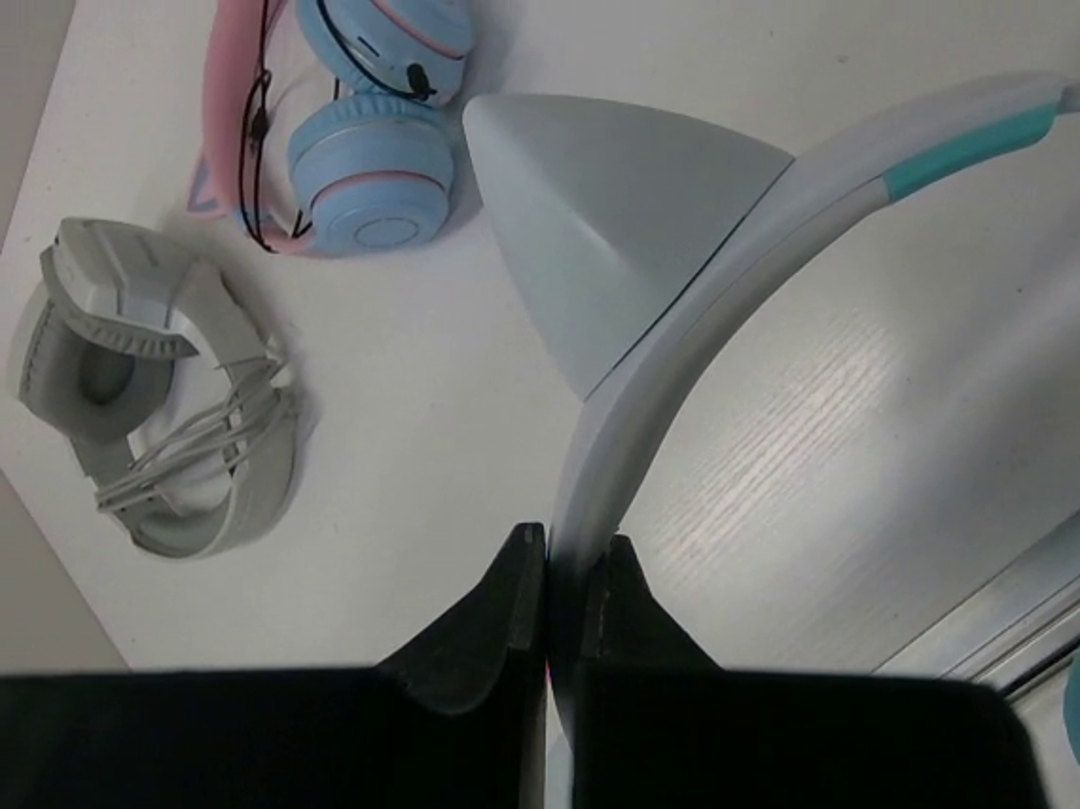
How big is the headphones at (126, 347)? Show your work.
Actual size ≈ 21.3 cm
Edges: (51, 247), (264, 530)
Size in pixels = √((264 - 51)² + (530 - 247)²) = 354 px
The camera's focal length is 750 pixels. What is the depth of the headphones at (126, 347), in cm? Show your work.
Distance = focal length × actual size / size in pixels = 750 × 21.3 / 354 = 45.1 cm
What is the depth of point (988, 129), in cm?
9.8
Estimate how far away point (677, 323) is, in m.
0.108
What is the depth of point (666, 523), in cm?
37.6
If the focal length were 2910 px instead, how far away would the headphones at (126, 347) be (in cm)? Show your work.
Distance = focal length × actual size / size in pixels = 2910 × 21.3 / 354 = 175.1 cm
